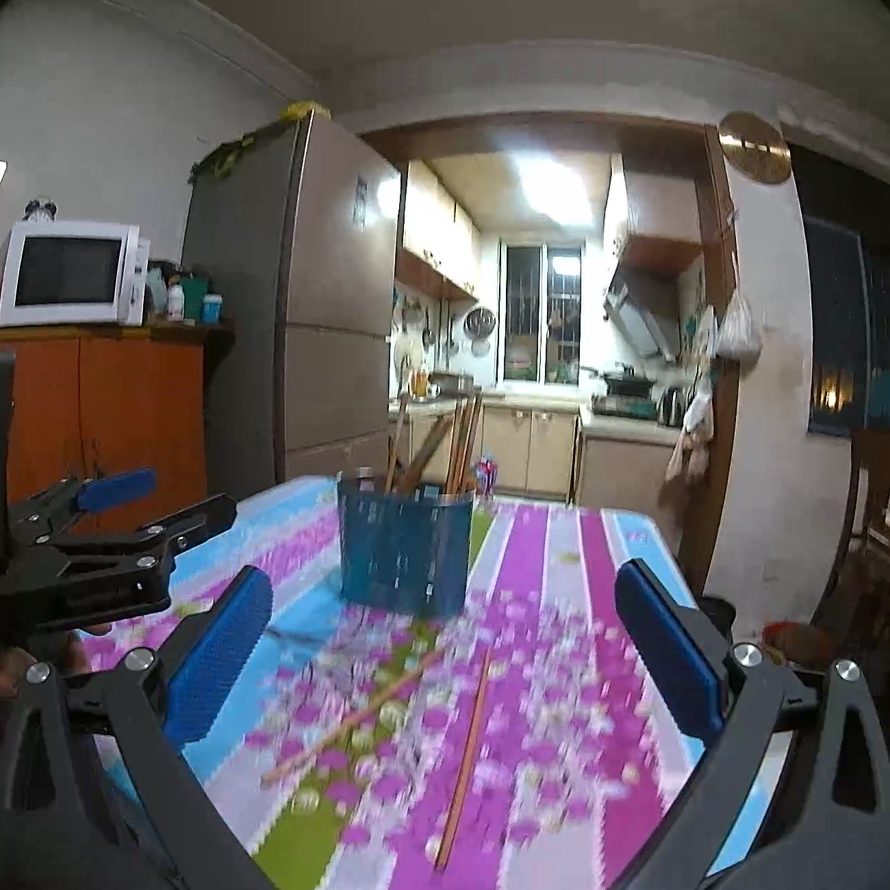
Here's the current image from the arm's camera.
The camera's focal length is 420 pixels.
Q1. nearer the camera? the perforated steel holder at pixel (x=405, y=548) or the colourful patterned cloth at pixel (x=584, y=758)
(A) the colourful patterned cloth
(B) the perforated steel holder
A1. A

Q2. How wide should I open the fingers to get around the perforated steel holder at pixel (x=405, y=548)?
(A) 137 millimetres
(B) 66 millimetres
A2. A

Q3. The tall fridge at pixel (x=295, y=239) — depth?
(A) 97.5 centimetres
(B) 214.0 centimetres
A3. A

